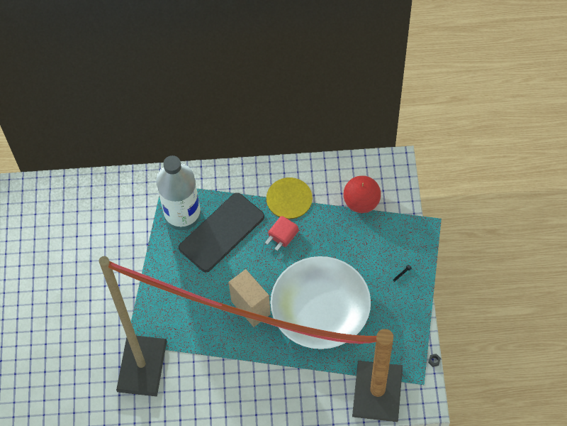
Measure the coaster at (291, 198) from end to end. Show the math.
Physical span: about 8.5 cm
Edges: (266, 198), (312, 198)
Span in the image = 312 - 266 = 46 px
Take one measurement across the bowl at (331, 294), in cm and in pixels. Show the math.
Physical span: about 17.2 cm
Edges: (276, 282), (370, 303)
Span in the image = sqrt((370 - 276)^2 + (303 - 282)^2) = 96 px
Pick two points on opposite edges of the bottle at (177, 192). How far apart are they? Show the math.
Physical span: about 6.7 cm
Edges: (159, 196), (196, 188)
Span in the image = sqrt((196 - 159)^2 + (196 - 188)^2) = 38 px
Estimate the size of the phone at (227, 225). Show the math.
Physical span: about 16.0 cm
Edges: (191, 261), (251, 203)
Span in the image = sqrt((251 - 191)^2 + (261 - 203)^2) = 83 px
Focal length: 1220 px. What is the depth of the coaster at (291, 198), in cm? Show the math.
Distance from the camera = focal length * physical span / span in the image = 1220 * 8.5 / 46 = 225.4 cm
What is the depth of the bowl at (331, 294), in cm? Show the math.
Distance from the camera = focal length * physical span / span in the image = 1220 * 17.2 / 96 = 218.6 cm
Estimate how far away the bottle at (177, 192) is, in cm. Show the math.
Distance from the camera = focal length * physical span / span in the image = 1220 * 6.7 / 38 = 215.1 cm
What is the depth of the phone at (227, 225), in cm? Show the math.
Distance from the camera = focal length * physical span / span in the image = 1220 * 16.0 / 83 = 235.2 cm
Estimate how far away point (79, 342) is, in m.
2.167
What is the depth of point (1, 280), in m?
2.227
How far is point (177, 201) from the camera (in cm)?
216.1
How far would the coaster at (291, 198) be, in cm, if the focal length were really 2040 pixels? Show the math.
Distance from the camera = focal length * physical span / span in the image = 2040 * 8.5 / 46 = 377.0 cm
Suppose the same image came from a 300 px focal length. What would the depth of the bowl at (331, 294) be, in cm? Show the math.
Distance from the camera = focal length * physical span / span in the image = 300 * 17.2 / 96 = 53.8 cm
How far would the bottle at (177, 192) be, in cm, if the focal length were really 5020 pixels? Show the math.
Distance from the camera = focal length * physical span / span in the image = 5020 * 6.7 / 38 = 885.1 cm
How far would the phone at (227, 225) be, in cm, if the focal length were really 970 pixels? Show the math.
Distance from the camera = focal length * physical span / span in the image = 970 * 16.0 / 83 = 187.0 cm
